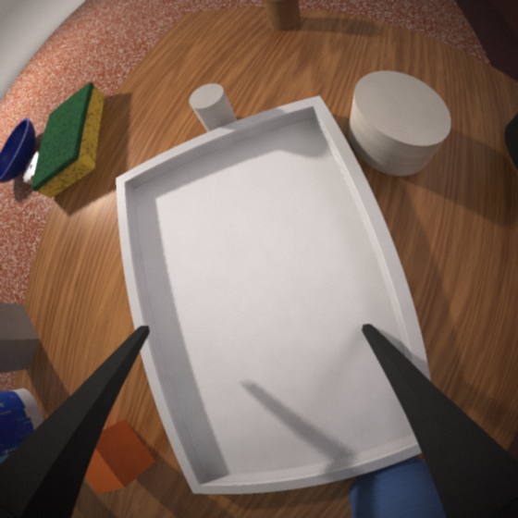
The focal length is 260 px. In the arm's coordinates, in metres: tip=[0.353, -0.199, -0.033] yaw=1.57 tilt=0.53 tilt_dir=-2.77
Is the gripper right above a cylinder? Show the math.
Cylinder: at (397, 122)
Going straight down, the gripper lands at: (260, 329)
Error right in the image ≈ 0.072 m
Error up in the image ≈ 0.092 m
Image right, in the arm's axes = (cos(yaw), sin(yaw)) = (cos(1.57), sin(1.57)) = (0.001, 1.000)
Image up, in the arm's axes = (-sin(yaw), cos(yaw)) = (-1.000, 0.001)
Move = error right × image right + error up × image up = 0.072 × (0.001, 1.000) + 0.092 × (-1.000, 0.001) = (-0.092, 0.072) m
Target = tip + move = (0.353, -0.199) + (-0.092, 0.072) = (0.261, -0.127) m
Length of the move = √((-0.092)² + 0.072²) = 0.117 m
Lined up (within 0.02 m)? 0.117 ≥ 0.02, so no
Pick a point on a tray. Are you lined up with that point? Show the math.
Tray: at (267, 304)
Going straight down, the gripper lands at: (260, 329)
Error right in the image ≈ 0.004 m
Error up in the image ≈ 0.012 m
Image right, in the arm's axes = (cos(yaw), sin(yaw)) = (cos(1.57), sin(1.57)) = (0.001, 1.000)
Image up, in the arm's axes = (-sin(yaw), cos(yaw)) = (-1.000, 0.001)
Move = error right × image right + error up × image up = 0.004 × (0.001, 1.000) + 0.012 × (-1.000, 0.001) = (-0.012, 0.004) m
Target = tip + move = (0.353, -0.199) + (-0.012, 0.004) = (0.341, -0.195) m
Length of the move = √((-0.012)² + 0.004²) = 0.013 m
Lined up (within 0.02 m)? 0.013 < 0.02, so yes
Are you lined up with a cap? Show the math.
Cap: at (212, 106)
Going straight down, the gripper lands at: (260, 329)
Error right in the image ≈ -0.020 m
Error up in the image ≈ 0.114 m
Image right, in the arm's axes = (cos(yaw), sin(yaw)) = (cos(1.57), sin(1.57)) = (0.001, 1.000)
Image up, in the arm's axes = (-sin(yaw), cos(yaw)) = (-1.000, 0.001)
Move = error right × image right + error up × image up = -0.020 × (0.001, 1.000) + 0.114 × (-1.000, 0.001) = (-0.114, -0.020) m
Target = tip + move = (0.353, -0.199) + (-0.114, -0.020) = (0.239, -0.219) m
Length of the move = √((-0.114)² + (-0.020)²) = 0.116 m
Lined up (within 0.02 m)? 0.116 ≥ 0.02, so no
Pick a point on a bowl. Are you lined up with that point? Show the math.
Bowl: at (21, 154)
Going straight down, the gripper lands at: (260, 329)
Error right in the image ≈ -0.265 m
Error up in the image ≈ 0.161 m
Image right, in the arm's axes = (cos(yaw), sin(yaw)) = (cos(1.57), sin(1.57)) = (0.001, 1.000)
Image up, in the arm's axes = (-sin(yaw), cos(yaw)) = (-1.000, 0.001)
Move = error right × image right + error up × image up = -0.265 × (0.001, 1.000) + 0.161 × (-1.000, 0.001) = (-0.161, -0.265) m
Target = tip + move = (0.353, -0.199) + (-0.161, -0.265) = (0.192, -0.464) m
Length of the move = √((-0.161)² + (-0.265)²) = 0.310 m
Lined up (within 0.02 m)? 0.310 ≥ 0.02, so no
